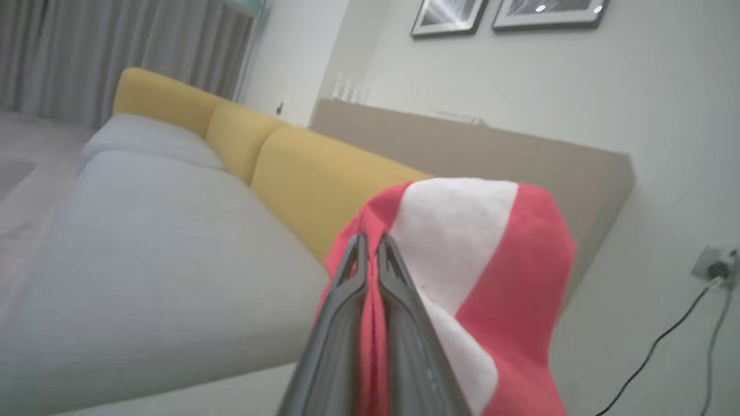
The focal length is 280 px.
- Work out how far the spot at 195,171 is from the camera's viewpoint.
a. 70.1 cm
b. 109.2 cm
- b
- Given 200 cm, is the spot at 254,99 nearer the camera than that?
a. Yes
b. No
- b
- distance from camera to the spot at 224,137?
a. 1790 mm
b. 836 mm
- a
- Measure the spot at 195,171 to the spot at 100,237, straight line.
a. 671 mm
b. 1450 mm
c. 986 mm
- a
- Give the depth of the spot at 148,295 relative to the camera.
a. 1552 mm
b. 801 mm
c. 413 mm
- c
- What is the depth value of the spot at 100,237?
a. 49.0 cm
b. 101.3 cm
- a
